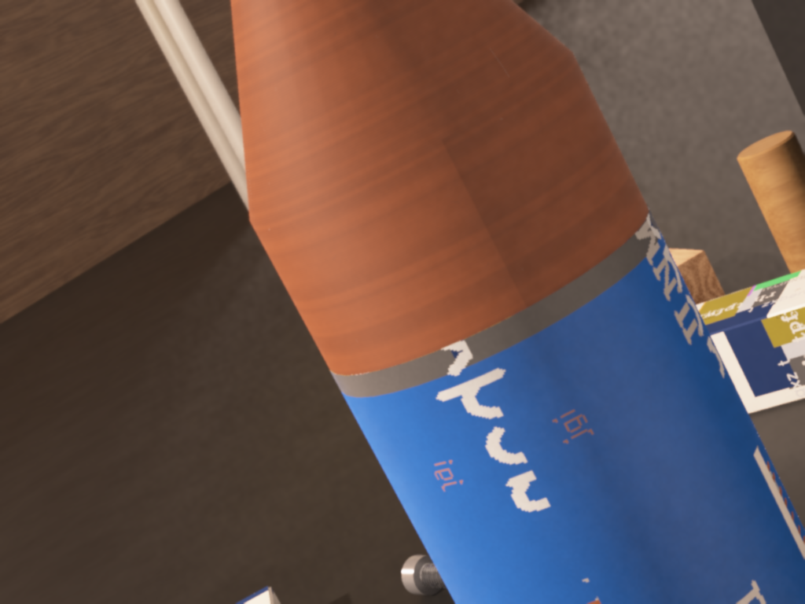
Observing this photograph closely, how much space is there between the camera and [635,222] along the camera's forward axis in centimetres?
30.6

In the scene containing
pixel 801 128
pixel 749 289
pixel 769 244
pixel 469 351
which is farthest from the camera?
pixel 801 128

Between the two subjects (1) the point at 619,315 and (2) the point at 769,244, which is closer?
(1) the point at 619,315

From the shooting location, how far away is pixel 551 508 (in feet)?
0.979

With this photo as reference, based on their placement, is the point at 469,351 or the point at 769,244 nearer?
the point at 469,351

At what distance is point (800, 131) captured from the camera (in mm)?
1059

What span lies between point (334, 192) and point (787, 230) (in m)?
0.473

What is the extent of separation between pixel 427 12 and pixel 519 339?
0.213ft

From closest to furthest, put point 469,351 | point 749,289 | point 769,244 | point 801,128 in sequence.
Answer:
point 469,351 < point 749,289 < point 769,244 < point 801,128

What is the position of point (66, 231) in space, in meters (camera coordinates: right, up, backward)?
(-0.693, 0.145, -3.150)

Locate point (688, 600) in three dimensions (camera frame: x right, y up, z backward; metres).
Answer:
(0.057, -0.059, -0.303)

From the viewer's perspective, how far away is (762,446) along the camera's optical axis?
326 millimetres

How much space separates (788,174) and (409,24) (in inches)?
18.00

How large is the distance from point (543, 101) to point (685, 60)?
1.432m

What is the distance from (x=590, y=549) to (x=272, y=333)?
3.472ft

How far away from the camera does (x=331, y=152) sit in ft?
0.949

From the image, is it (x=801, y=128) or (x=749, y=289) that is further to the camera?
(x=801, y=128)

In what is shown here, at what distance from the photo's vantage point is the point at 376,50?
288 millimetres

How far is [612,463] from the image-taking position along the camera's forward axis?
0.297 meters

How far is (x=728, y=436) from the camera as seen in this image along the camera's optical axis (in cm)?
31.1

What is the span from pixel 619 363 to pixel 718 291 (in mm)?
469

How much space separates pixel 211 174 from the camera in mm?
3522

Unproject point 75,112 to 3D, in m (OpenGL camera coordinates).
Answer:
(-0.698, 0.405, -3.256)
